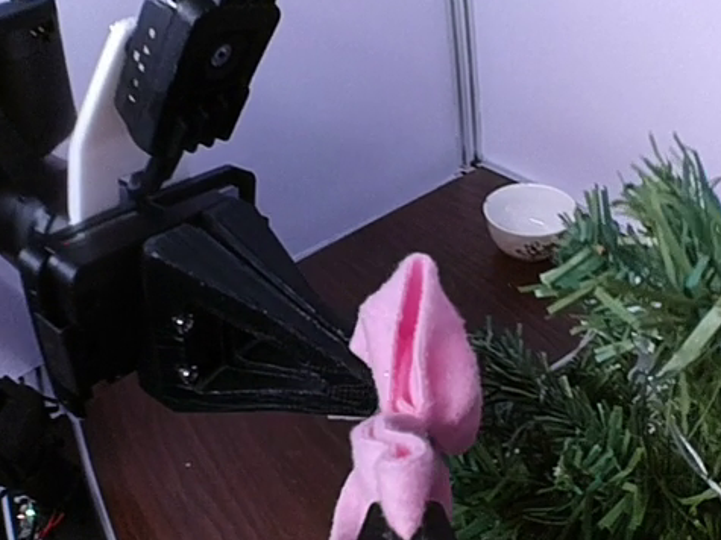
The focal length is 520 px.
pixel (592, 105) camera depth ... 62.4 cm.
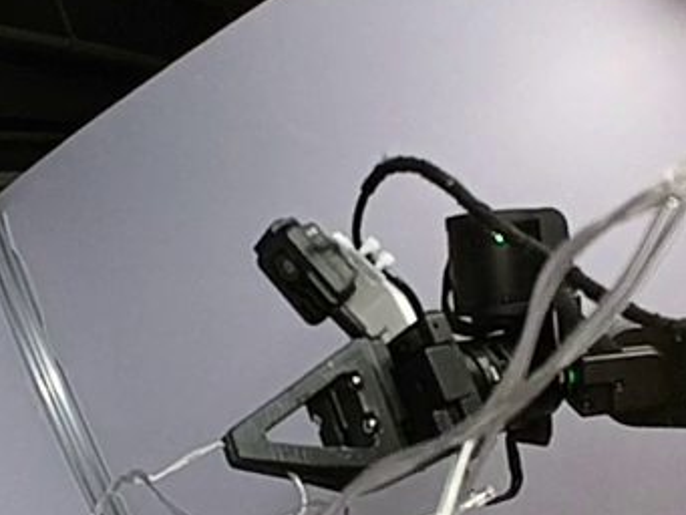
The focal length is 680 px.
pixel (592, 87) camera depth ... 59.0 cm.
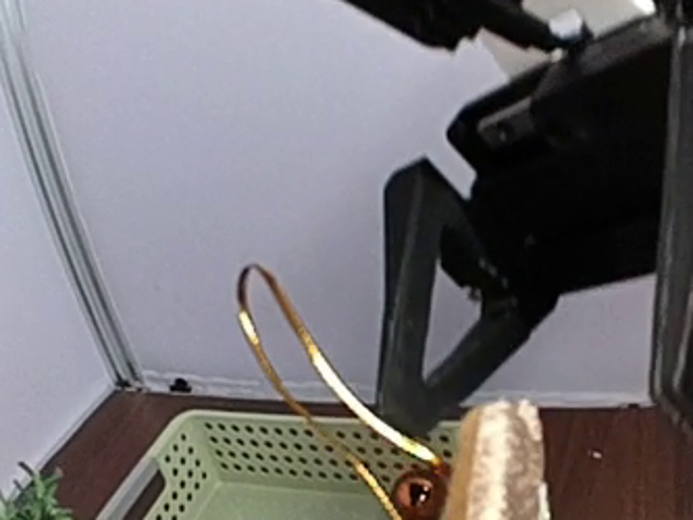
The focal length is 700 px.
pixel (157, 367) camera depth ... 91.2 cm.
